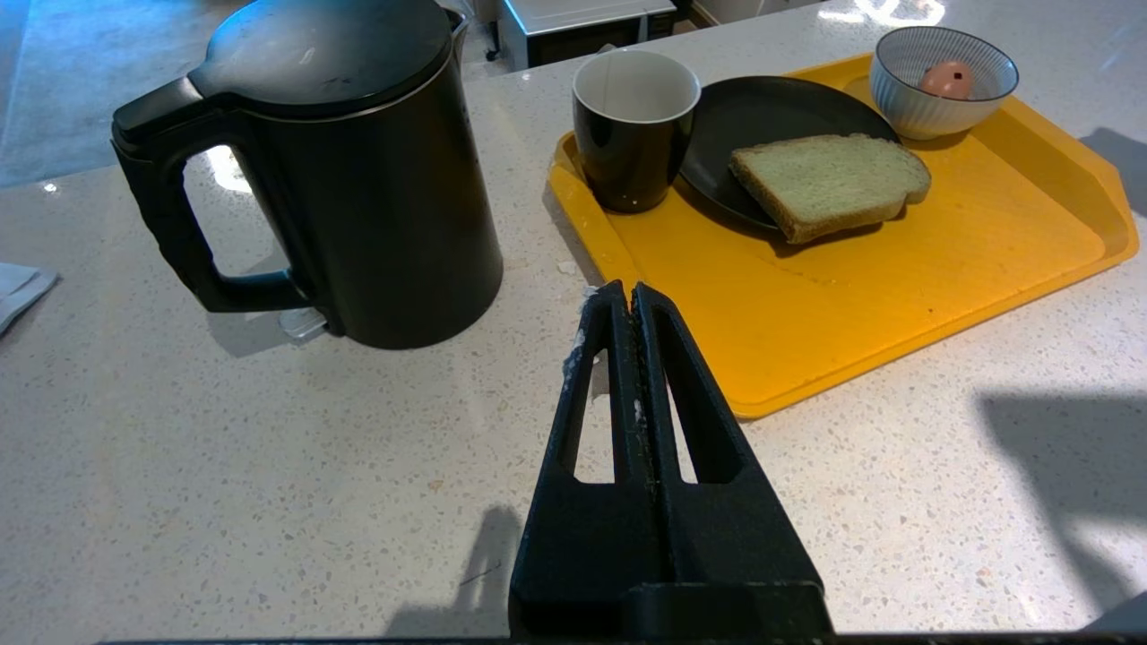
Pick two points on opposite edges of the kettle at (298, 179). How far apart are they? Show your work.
Actual size ≈ 16.7 cm
Edges: (137, 203), (476, 153)
Size in the image = √((476 - 137)² + (203 - 153)²) = 343 px
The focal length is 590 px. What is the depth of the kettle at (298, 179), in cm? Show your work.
Depth = focal length × actual size / size in the image = 590 × 16.7 / 343 = 28.7 cm
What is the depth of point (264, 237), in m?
0.458
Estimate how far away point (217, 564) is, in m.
0.319
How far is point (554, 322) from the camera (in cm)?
41.5
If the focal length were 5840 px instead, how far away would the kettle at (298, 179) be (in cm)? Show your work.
Depth = focal length × actual size / size in the image = 5840 × 16.7 / 343 = 284.3 cm
